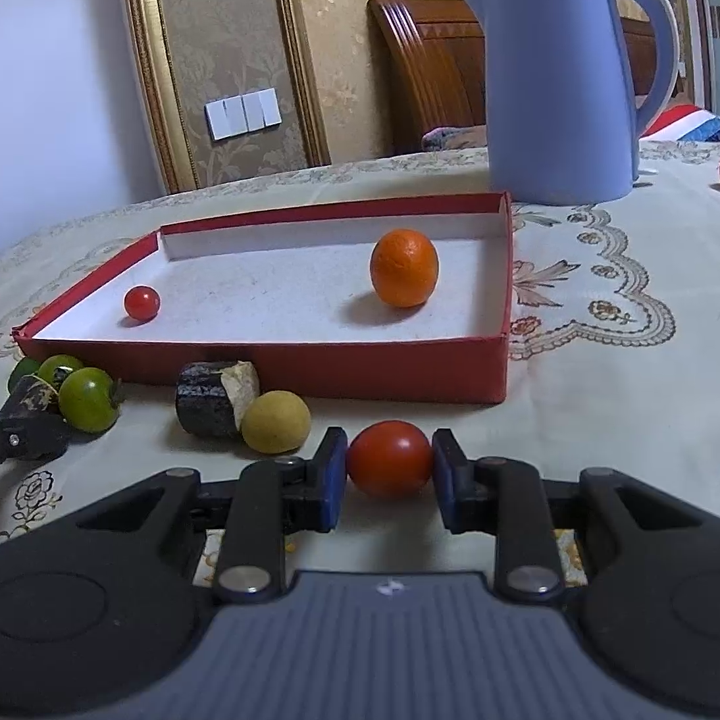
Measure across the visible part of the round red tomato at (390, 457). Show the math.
Actual size ≈ 2.2 cm
Edge pixels: (390, 420), (390, 498)
Size in the image = 498 - 420 = 78 px
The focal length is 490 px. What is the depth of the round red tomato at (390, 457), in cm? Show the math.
Distance from the camera = focal length × actual size / size in the image = 490 × 2.2 / 78 = 13.8 cm
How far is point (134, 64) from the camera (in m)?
0.860
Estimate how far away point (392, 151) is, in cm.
135.3
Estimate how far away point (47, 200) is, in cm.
90.1
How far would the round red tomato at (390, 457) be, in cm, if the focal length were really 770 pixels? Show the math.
Distance from the camera = focal length × actual size / size in the image = 770 × 2.2 / 78 = 21.7 cm
